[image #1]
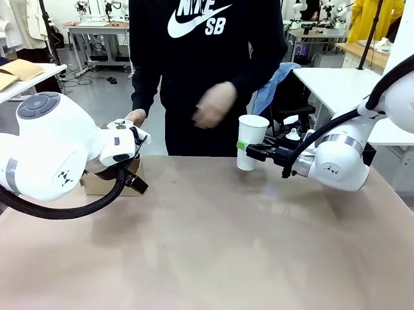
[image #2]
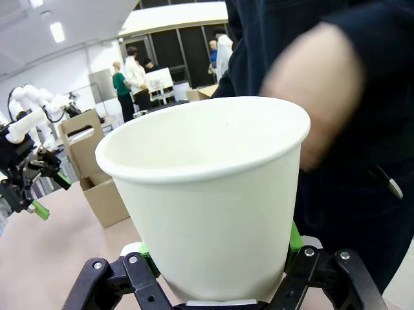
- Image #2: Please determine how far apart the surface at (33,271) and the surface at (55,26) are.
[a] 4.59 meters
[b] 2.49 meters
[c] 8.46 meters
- a
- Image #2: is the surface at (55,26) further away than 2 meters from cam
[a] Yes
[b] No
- a
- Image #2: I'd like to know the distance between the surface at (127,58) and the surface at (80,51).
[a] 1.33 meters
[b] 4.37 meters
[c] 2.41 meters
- c
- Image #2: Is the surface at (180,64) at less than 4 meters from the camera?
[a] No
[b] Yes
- a
